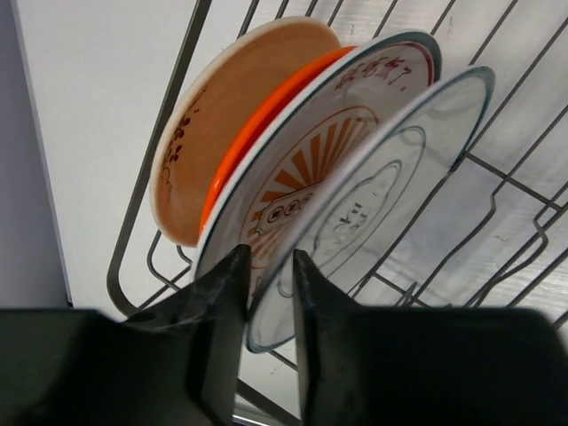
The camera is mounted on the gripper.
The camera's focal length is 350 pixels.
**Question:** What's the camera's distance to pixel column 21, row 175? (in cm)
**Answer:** 37.3 cm

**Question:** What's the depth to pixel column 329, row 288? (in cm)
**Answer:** 9.7 cm

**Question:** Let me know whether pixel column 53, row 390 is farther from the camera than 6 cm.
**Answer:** nope

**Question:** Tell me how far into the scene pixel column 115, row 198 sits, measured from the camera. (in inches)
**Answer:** 13.9 in

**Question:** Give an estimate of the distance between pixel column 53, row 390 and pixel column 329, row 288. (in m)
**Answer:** 0.074 m

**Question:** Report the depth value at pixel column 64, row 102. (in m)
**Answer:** 0.334 m

